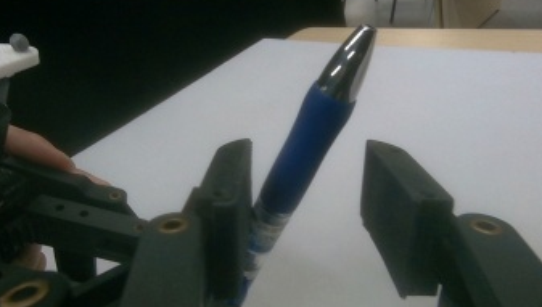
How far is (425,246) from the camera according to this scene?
0.069 metres

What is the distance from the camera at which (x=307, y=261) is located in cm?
22.3

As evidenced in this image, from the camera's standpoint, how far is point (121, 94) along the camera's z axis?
933mm

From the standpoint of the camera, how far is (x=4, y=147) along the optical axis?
0.146 m

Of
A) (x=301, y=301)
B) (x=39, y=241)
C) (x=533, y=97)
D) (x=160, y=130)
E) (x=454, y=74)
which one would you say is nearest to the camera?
(x=39, y=241)

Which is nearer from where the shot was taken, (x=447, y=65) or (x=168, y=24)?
(x=447, y=65)

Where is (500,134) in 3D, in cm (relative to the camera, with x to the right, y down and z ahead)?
(17.0, -1.4, 25.4)

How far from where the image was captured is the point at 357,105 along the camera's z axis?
346 millimetres

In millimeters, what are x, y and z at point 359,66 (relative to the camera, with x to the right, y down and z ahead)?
(19, -19, 76)

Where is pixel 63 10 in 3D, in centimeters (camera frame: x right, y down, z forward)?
(-48.0, -33.1, 80.1)

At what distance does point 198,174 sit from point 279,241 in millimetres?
128

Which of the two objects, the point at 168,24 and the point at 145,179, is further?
the point at 168,24

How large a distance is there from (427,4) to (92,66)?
2.103 m

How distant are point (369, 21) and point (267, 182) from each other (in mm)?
2432

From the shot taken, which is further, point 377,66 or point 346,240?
point 377,66

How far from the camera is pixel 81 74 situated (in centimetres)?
84.5

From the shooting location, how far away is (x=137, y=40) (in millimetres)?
954

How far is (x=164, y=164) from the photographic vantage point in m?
0.373

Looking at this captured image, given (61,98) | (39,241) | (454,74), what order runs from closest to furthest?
(39,241) → (454,74) → (61,98)

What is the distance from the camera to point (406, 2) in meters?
2.326

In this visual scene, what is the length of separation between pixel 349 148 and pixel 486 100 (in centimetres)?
12.2

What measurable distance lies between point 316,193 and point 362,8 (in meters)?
2.578

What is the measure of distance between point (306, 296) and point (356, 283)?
1.17 inches
